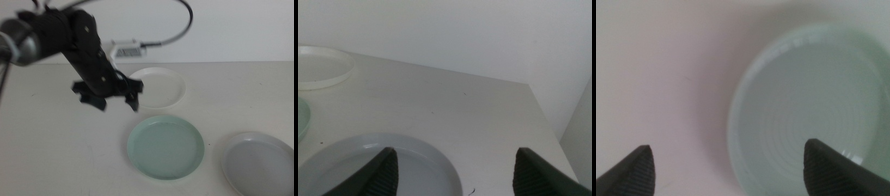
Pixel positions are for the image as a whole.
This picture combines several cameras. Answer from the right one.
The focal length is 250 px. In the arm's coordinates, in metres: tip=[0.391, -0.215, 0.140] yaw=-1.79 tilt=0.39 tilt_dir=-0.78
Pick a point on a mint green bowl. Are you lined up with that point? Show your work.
Mint green bowl: pixel (817, 103)
Where the gripper would land: (705, 125)
Gap right in the image ~ 0.108 m
Gap up in the image ~ 0.014 m
Image right, in the arm's axes = (cos(yaw), sin(yaw)) = (cos(-1.79), sin(-1.79)) = (-0.217, -0.976)
Image up, in the arm's axes = (-sin(yaw), cos(yaw)) = (0.976, -0.217)
Move = gap right * image right + gap up * image up = 0.108 * (-0.217, -0.976) + 0.014 * (0.976, -0.217) = (-0.010, -0.108) m
New position = tip + move = (0.391, -0.215) + (-0.010, -0.108) = (0.381, -0.323) m
Distance to move = sqrt((-0.010)**2 + (-0.108)**2) = 0.108 m
Lined up (within 0.02 m)? 0.108 >= 0.02, so no
